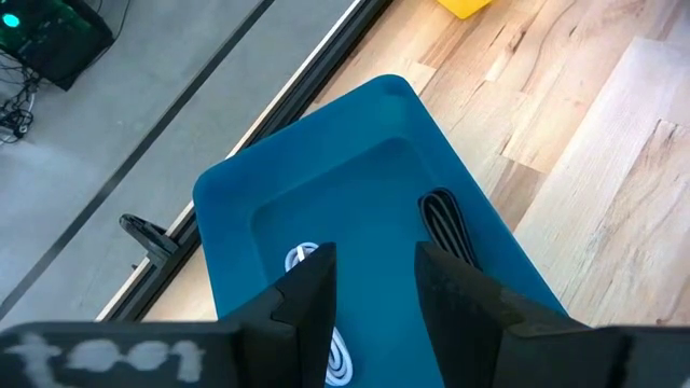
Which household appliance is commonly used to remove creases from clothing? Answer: A clothes iron
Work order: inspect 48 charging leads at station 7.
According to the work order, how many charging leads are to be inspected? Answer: The work order specifies 48 charging leads.
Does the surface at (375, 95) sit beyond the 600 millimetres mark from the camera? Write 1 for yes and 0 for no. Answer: 0
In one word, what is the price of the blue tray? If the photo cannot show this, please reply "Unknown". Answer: Unknown
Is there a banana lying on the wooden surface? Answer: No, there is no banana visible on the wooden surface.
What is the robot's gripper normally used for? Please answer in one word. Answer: Grasping
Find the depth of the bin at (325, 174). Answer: Approximately 321 millimetres.
